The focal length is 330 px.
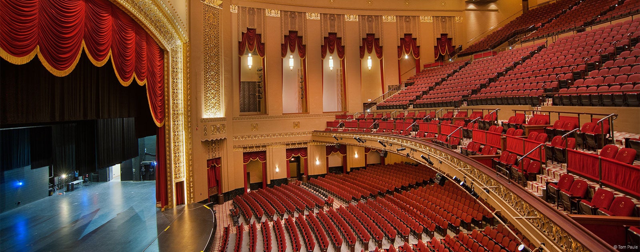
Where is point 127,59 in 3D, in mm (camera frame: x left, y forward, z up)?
(3846, 6574, 1319)

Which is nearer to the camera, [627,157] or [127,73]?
[627,157]

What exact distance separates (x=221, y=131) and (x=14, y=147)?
5174 mm

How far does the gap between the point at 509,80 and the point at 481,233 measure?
5.45 metres

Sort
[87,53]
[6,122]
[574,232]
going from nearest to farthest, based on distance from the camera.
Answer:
[574,232]
[6,122]
[87,53]

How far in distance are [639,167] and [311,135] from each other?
11180mm

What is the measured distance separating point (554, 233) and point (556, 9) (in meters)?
14.4

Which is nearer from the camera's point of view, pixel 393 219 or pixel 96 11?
pixel 96 11

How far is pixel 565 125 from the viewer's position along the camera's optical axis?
213 inches

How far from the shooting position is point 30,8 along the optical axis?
14.6 ft

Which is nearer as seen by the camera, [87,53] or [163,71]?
[87,53]

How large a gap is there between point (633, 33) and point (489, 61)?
5.15 meters

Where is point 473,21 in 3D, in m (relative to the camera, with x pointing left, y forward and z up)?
(-7.35, 15.77, 4.98)

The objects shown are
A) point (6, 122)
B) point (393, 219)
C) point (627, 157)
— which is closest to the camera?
point (627, 157)

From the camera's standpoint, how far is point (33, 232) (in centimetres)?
604

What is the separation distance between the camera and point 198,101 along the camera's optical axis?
32.0 ft

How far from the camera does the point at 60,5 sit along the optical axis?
4965 mm

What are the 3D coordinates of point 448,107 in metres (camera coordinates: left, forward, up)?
(-4.10, 10.52, 0.58)

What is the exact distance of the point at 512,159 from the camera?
508cm

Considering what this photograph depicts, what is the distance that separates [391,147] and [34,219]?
27.7 ft

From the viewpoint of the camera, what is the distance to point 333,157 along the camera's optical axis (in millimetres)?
14531

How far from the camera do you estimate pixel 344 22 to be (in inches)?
567

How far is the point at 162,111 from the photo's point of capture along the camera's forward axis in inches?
325
